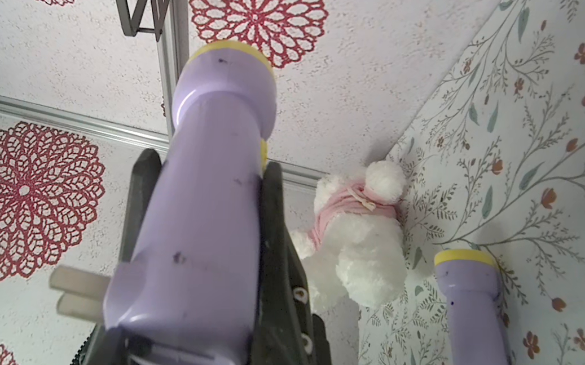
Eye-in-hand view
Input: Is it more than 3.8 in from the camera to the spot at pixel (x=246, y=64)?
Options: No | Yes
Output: Yes
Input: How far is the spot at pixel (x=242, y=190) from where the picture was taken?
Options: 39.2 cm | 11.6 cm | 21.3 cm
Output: 11.6 cm
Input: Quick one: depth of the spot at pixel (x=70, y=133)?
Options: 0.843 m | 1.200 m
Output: 0.843 m
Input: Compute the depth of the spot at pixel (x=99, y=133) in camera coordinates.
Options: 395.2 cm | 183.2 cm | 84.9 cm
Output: 84.9 cm
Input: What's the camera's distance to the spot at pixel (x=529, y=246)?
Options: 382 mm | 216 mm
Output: 382 mm
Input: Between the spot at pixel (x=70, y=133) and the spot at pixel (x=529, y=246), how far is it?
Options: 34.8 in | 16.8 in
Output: 34.8 in
